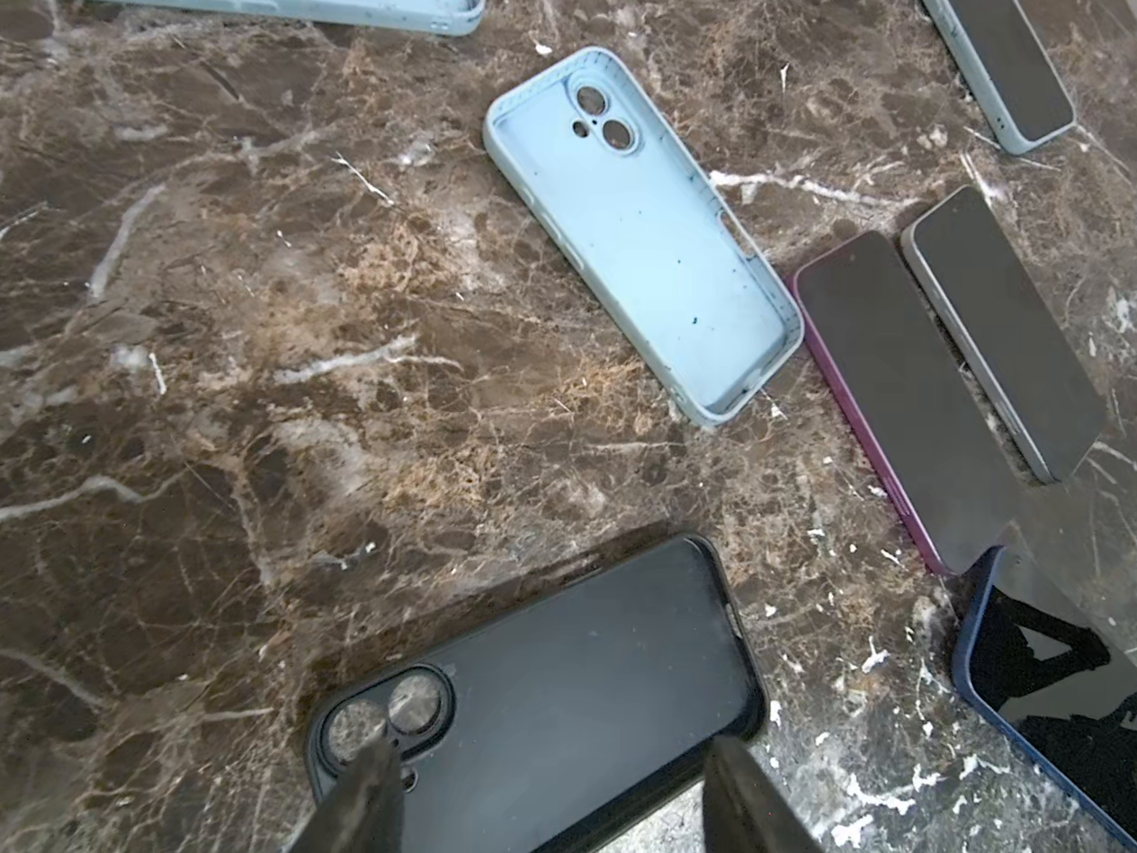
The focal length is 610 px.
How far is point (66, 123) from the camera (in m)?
0.189
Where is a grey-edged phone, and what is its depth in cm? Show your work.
Location: (1003, 333)
Edge pixels: (932, 209), (1081, 459)
Apparent size = sqrt((1081 - 932)**2 + (459 - 209)**2) = 291 px
Real size ~ 14.6 cm
Distance = focal length * real size / apparent size = 610 * 14.6 / 291 = 30.6 cm
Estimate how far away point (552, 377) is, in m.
0.228
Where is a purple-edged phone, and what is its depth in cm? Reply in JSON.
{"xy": [900, 398], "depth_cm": 27.7}
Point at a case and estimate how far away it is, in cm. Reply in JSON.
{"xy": [574, 734], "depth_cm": 20.1}
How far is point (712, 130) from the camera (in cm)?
28.7
